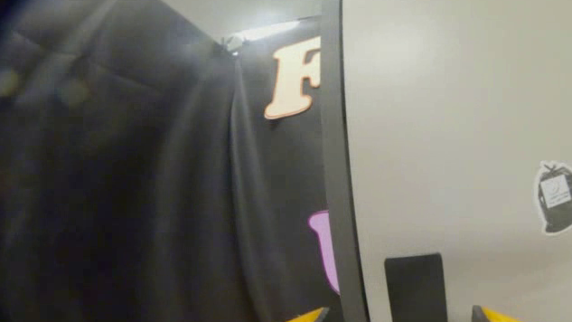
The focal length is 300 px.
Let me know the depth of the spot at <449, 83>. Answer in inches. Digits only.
6.3
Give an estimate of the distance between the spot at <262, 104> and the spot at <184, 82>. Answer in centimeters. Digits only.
28.8
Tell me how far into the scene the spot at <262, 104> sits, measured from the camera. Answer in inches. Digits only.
39.4
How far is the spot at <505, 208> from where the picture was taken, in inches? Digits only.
5.2
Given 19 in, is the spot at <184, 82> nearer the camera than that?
Nope
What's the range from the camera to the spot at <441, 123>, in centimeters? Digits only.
15.8
